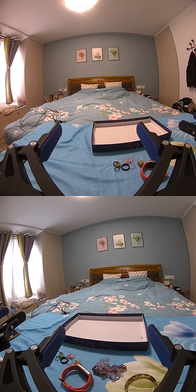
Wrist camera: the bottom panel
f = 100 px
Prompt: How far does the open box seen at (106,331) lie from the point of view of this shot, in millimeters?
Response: 339 millimeters

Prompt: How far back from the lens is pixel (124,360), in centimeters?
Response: 19.3 centimeters

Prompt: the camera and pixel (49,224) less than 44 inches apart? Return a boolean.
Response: False

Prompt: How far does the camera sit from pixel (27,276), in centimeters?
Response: 210.5 centimeters

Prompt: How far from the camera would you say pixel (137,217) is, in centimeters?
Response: 187.9 centimeters

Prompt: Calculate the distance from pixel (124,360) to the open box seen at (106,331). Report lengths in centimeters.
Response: 15.1 centimeters

